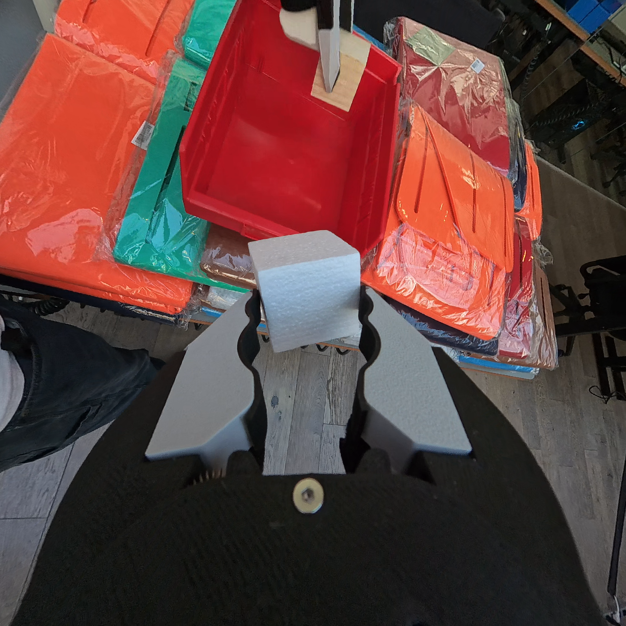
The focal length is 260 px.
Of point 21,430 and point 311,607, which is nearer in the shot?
point 311,607

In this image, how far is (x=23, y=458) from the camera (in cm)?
36.9

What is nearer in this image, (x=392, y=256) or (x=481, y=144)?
(x=392, y=256)

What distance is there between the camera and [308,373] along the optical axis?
1.352 metres

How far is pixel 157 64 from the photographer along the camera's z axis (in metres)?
0.444

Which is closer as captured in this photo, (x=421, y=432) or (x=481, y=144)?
(x=421, y=432)

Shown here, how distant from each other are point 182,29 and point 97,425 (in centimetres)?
72.5

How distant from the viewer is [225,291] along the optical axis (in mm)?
417

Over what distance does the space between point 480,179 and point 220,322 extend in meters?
0.540

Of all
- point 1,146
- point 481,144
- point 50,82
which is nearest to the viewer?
point 1,146

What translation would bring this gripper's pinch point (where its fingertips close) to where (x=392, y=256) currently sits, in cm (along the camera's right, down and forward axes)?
(11.2, -6.5, 21.0)

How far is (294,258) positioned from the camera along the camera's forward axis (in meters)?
0.124

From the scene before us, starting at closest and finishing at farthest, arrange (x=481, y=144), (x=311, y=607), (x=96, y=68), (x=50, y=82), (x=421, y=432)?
(x=311, y=607), (x=421, y=432), (x=50, y=82), (x=96, y=68), (x=481, y=144)

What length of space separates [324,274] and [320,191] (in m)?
0.317

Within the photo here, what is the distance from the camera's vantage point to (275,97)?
1.302 feet

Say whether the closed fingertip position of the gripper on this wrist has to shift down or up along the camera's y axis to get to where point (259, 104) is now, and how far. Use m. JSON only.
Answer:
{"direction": "up", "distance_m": 0.291}

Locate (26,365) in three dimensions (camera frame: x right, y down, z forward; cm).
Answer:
(-35.4, 6.5, 32.5)

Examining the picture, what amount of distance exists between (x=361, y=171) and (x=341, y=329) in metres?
0.324

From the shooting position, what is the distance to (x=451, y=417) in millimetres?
69

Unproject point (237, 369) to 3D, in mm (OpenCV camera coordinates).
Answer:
(-24, 18, 84)

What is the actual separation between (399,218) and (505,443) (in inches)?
14.18

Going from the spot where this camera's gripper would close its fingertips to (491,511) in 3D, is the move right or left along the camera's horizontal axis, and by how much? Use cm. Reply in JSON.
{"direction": "right", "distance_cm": 3.6}

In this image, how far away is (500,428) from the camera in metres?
0.066

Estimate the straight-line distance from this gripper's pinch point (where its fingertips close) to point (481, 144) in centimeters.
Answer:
63.6

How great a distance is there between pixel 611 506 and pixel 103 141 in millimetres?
3402

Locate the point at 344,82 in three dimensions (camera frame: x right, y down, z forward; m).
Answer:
(0.036, -0.269, 0.307)

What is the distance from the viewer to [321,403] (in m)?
1.341
